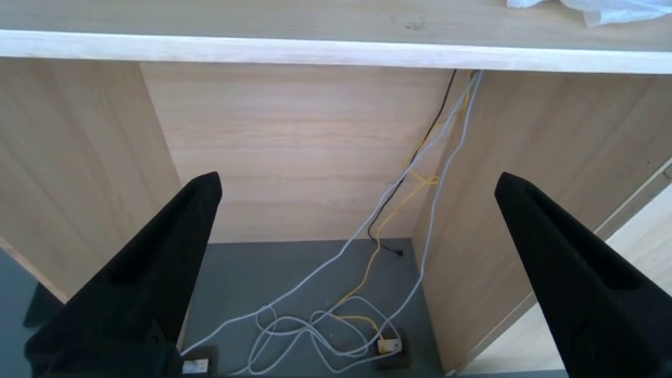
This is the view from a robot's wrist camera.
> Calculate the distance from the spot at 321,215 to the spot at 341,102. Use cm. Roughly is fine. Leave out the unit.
44
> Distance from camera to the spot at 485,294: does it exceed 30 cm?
yep
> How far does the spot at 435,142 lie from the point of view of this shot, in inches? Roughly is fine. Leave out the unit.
39
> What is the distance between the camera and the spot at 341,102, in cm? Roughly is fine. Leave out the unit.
90
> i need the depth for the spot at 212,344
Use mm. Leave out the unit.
1067
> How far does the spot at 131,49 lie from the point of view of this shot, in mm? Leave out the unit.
227
